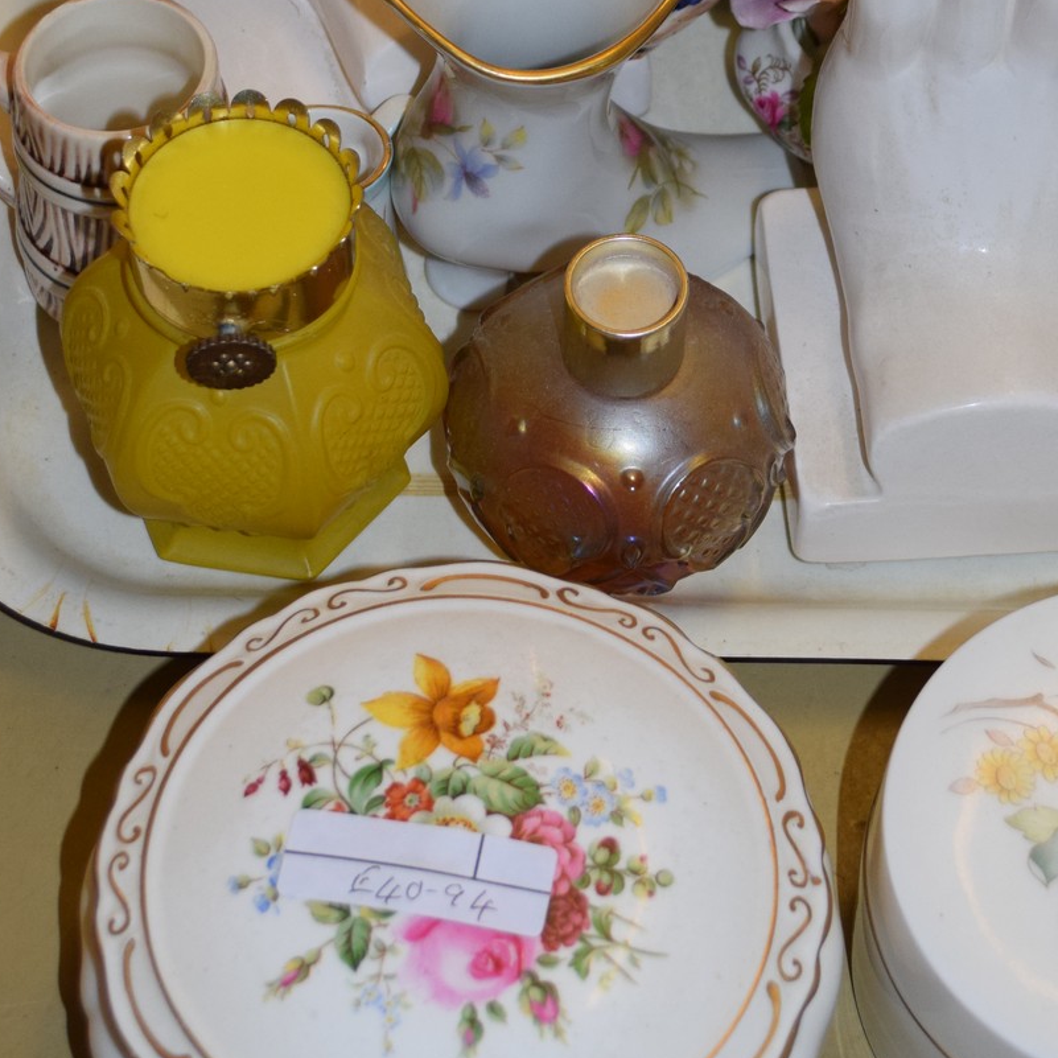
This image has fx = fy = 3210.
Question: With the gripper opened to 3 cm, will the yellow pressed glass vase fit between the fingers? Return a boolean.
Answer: False

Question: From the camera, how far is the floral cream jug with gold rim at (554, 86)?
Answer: 65.5 cm.

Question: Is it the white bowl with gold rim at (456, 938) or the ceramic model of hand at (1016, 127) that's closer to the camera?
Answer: The white bowl with gold rim.

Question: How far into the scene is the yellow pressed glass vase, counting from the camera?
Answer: 62.4 cm.

